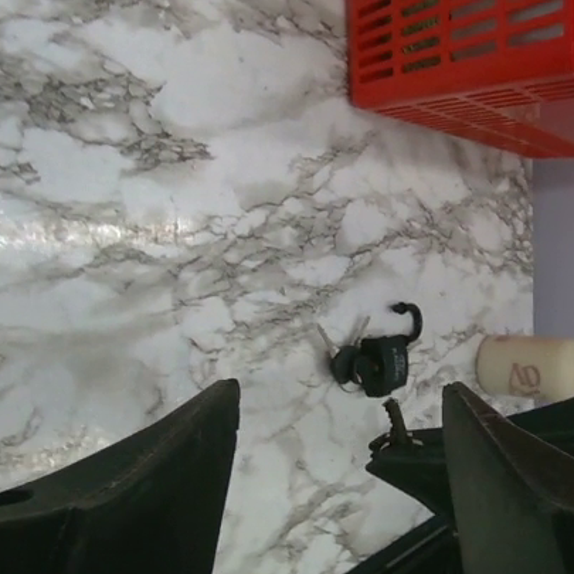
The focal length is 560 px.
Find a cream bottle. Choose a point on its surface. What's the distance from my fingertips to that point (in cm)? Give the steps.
Where the fingertips would meet: at (338, 388), depth: about 14.9 cm
Cream bottle: at (552, 369), depth: about 64.3 cm
Ahead = object depth - fingertip depth = 64.3 - 14.9 = 49.4 cm
Right of the fingertips: about 22.6 cm
Down from the fingertips: about 4.0 cm
Straight-line distance = sqrt(ahead^2 + right^2 + down^2) = sqrt(49.4^2 + 22.6^2 + 4.0^2) = 54.5 cm
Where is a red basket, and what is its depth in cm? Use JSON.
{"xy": [498, 60], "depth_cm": 39.1}
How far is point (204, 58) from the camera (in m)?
0.395
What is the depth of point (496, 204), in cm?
73.7
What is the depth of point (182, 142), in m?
0.384
